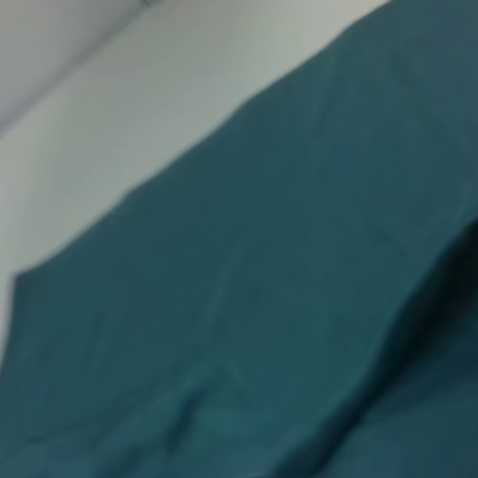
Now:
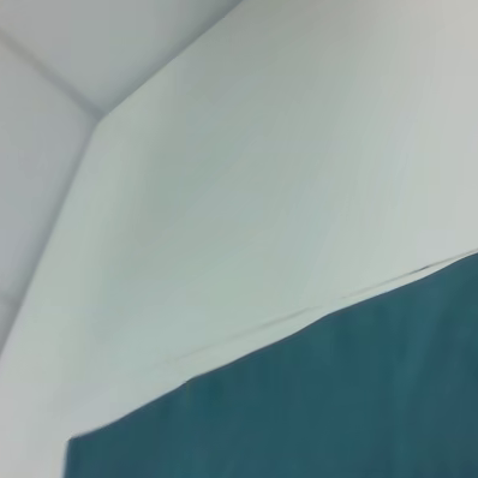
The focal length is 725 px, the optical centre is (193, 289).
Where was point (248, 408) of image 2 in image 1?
[129, 417]
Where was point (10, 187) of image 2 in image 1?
out of view
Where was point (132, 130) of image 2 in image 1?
[28, 143]
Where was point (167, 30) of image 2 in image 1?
[63, 41]
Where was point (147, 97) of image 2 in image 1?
[44, 111]
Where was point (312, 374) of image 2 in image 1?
[196, 374]
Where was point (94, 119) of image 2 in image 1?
out of view
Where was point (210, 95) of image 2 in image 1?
[105, 103]
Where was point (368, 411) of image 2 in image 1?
[250, 409]
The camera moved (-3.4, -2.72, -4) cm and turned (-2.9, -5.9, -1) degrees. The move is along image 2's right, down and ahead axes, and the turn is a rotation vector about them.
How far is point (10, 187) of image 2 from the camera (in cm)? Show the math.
Same point in image 1: out of view, so can't triangulate
Depth ≈ 113.2 cm
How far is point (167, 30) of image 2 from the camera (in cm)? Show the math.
Same point in image 1: (63, 41)
Lens distortion: small
With the camera's turn undone = (63, 41) rotated by (2.9, 5.9, 1) degrees = (142, 1)
Parallax in y = 1 − 30 = -29 px
Pixels from centre = 1 − 289 = -288 px
Depth = (focal length × move down − pixels from centre × move ahead) / parallax = (725 × (-2.72) − (-288) × (-4)) / (-29) = (-1972 − 1152) / (-29) = -3124 / (-29) = 107.7 cm
